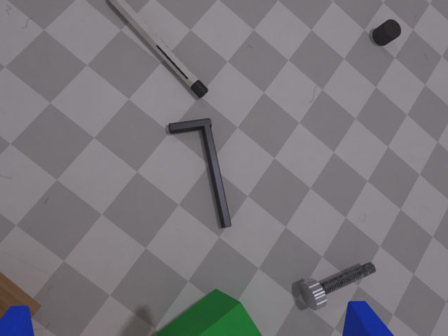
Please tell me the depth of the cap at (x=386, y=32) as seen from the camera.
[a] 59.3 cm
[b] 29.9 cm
b
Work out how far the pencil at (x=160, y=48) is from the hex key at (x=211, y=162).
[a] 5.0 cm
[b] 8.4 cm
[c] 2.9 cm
b
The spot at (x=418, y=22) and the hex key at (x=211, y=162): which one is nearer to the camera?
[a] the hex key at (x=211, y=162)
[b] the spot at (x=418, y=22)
a
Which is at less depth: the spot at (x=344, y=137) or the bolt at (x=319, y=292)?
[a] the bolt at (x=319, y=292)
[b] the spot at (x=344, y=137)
a
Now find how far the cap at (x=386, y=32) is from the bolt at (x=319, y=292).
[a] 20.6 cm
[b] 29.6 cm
a
